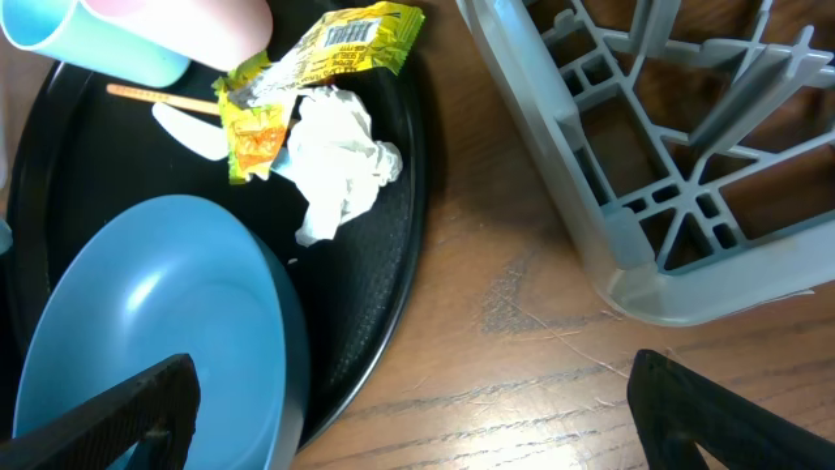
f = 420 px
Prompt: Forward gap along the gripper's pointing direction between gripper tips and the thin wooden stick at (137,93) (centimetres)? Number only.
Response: 25.6

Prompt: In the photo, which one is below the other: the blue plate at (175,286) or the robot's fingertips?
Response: The robot's fingertips

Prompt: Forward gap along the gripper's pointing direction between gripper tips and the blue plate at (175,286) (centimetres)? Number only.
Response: 16.5

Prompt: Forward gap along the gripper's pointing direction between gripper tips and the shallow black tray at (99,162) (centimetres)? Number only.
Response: 24.9

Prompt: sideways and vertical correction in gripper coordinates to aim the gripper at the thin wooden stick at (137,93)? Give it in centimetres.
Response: 20.9 to the left / 3.6 up

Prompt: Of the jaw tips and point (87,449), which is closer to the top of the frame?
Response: The jaw tips

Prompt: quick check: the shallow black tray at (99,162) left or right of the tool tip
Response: left

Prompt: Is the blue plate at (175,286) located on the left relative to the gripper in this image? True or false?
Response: True

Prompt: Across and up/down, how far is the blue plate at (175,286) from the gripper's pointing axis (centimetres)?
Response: 15.8 to the left / 7.6 down

